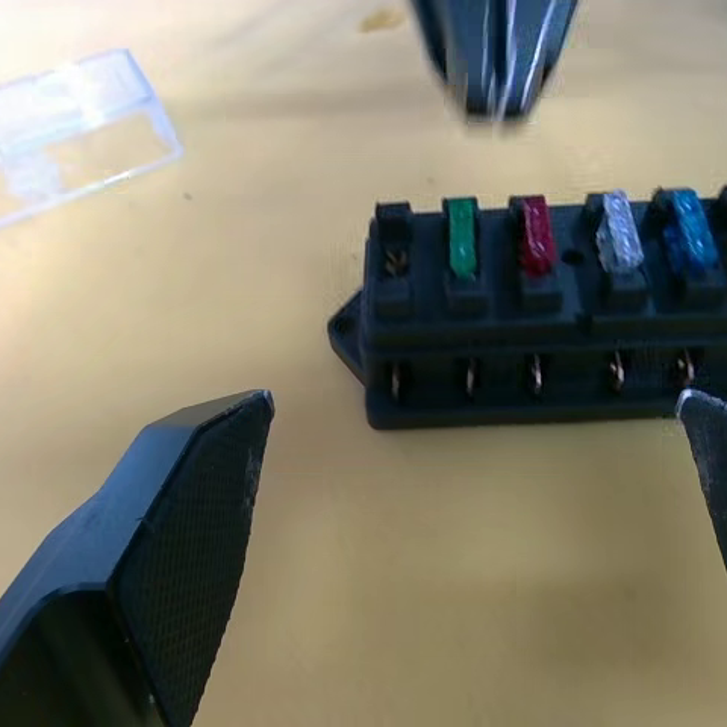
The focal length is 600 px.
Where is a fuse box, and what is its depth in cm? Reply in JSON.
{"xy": [529, 311], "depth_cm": 12.7}
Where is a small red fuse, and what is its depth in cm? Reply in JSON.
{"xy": [538, 253], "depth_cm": 12.7}
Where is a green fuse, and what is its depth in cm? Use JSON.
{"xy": [461, 211], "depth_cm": 13.5}
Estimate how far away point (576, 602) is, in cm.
11.4
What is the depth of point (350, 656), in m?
0.112
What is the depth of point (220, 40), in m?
0.249
